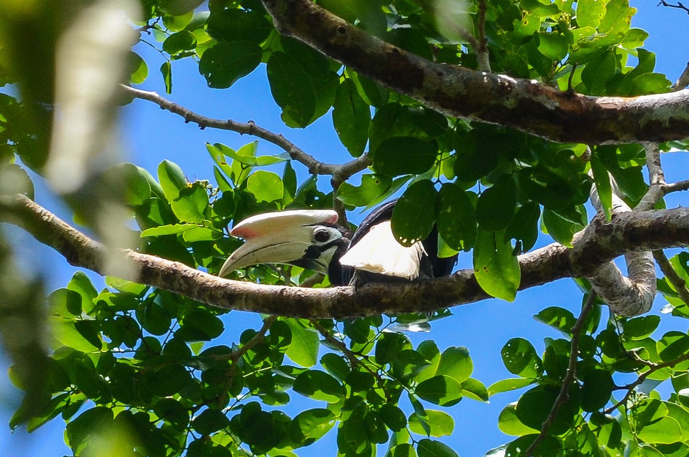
Measured side to side, is the green leaf at (351, 118) larger than 0.092 meters? (Y/N) N
Please, the length of the green leaf at (351, 118)? (Unit: metres) 0.12 meters
